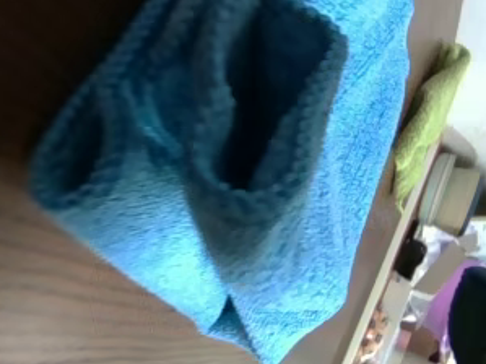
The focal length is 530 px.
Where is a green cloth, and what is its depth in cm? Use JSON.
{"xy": [433, 99], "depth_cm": 58.7}
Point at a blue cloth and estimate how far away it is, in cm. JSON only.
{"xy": [213, 150], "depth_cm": 8.8}
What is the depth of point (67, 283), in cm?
13.1
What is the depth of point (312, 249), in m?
0.14
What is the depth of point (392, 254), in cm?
114.7
